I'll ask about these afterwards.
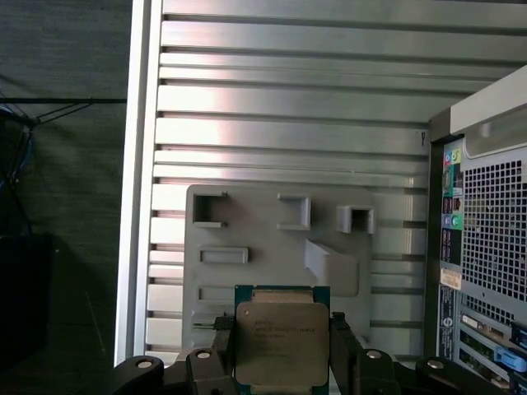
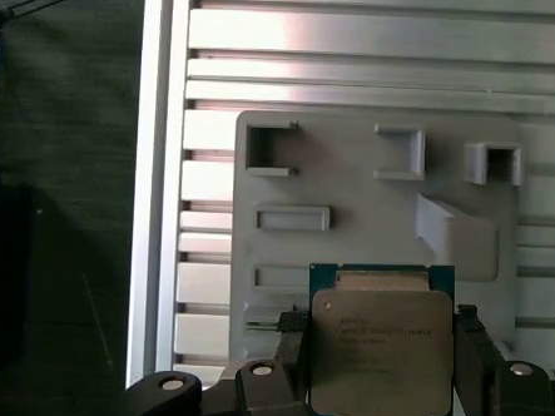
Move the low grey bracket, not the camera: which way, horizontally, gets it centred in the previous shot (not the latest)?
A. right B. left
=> B
